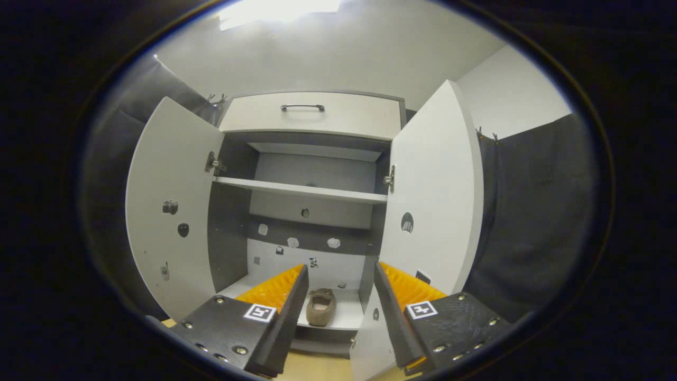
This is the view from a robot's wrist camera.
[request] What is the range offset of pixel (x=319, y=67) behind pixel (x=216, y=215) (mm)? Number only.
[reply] 727
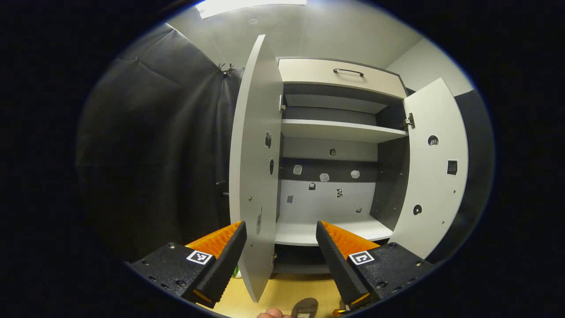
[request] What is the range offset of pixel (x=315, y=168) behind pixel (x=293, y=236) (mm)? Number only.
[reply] 134
